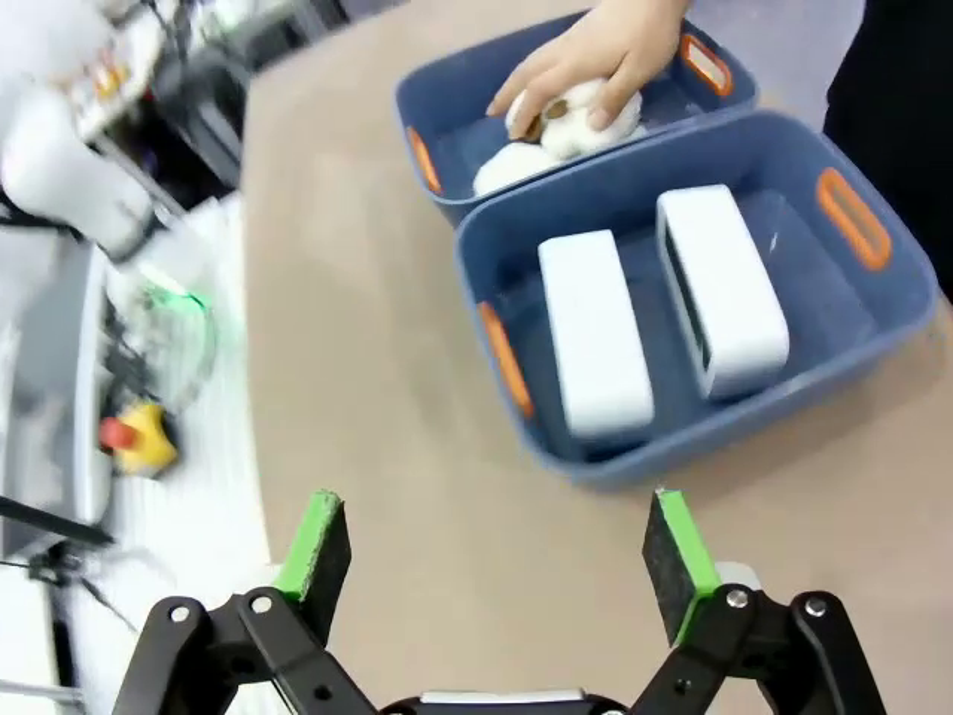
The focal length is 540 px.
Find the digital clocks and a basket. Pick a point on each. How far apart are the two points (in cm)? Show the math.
Digital clocks: pixel (594, 340), depth ≈ 30.0 cm
Basket: pixel (879, 319), depth ≈ 31.2 cm
Difference across the image ≈ 22.4 cm
Depth difference = 31.2 - 30.0 = 1.2 cm
Straight-line distance = √(difference across the image² + depth difference²) = √(22.4² + 1.2²) = 22.4 cm
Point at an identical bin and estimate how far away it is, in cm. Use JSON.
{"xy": [448, 90], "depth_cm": 47.1}
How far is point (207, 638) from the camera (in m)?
0.083
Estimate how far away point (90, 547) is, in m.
0.649
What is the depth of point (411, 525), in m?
0.375
